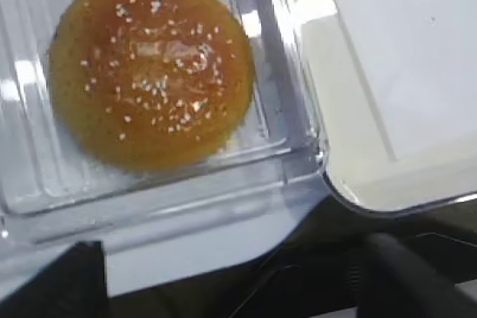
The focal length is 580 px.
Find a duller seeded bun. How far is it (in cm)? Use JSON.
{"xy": [151, 71], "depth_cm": 22.0}
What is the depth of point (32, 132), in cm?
28.0
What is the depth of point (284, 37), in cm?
25.6
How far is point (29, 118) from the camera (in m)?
0.280
